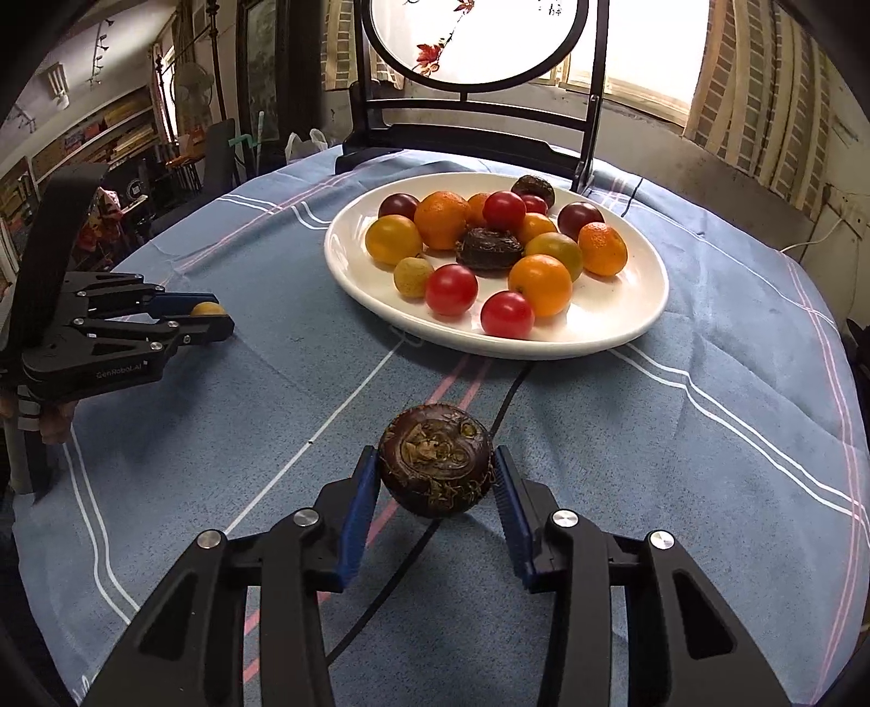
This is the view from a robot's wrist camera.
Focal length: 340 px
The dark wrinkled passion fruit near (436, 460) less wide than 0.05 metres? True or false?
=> True.
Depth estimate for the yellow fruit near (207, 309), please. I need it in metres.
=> 0.184
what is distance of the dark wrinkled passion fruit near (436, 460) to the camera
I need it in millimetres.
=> 107
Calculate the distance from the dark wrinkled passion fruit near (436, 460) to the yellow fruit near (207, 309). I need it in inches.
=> 7.3
